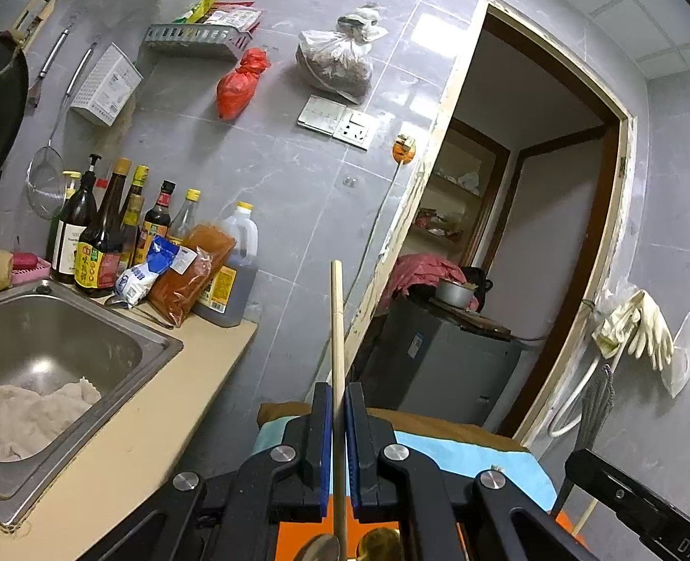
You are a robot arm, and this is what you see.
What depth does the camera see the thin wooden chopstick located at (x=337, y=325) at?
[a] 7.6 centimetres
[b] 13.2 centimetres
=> b
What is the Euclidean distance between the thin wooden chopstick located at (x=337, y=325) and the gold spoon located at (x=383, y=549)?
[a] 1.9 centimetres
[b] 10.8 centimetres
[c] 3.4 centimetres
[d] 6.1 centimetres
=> b
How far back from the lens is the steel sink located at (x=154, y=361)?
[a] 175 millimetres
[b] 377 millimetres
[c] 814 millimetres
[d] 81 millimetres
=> b
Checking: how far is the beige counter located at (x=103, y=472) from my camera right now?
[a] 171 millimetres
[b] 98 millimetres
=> a
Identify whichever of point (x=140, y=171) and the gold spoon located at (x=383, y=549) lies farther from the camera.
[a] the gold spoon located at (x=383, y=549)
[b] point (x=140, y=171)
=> b
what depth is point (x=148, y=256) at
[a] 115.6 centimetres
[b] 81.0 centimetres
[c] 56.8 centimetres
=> c
